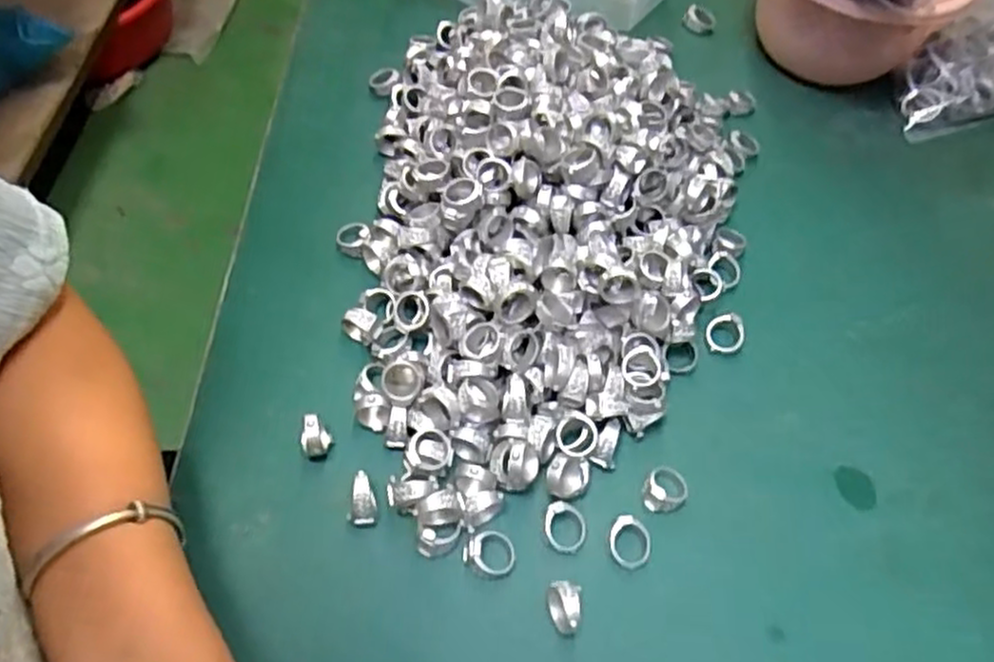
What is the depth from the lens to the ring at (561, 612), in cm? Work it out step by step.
Edge pixels: (564, 580), (564, 637)
Physical size across the view: about 2.6 cm
Apparent size = 637 - 580 = 57 px
Focal length: about 760 px
Depth = focal length * physical size / apparent size = 760 * 2.6 / 57 = 34.7 cm
